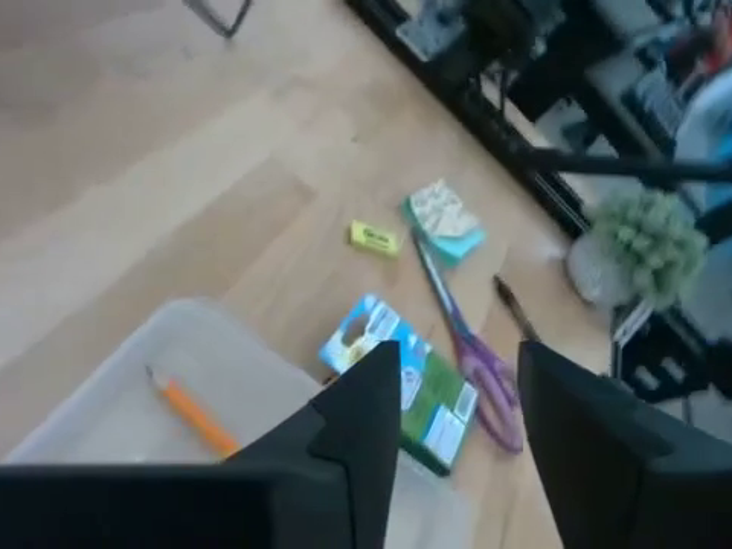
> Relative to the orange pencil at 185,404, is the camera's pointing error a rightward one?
Yes
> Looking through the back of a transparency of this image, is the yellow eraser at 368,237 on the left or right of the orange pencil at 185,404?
Left
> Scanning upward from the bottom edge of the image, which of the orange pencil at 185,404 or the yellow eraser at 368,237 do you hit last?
The yellow eraser
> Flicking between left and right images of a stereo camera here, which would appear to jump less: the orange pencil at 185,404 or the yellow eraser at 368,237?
The yellow eraser
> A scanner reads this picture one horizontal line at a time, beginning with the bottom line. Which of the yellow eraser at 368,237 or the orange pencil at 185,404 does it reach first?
The orange pencil
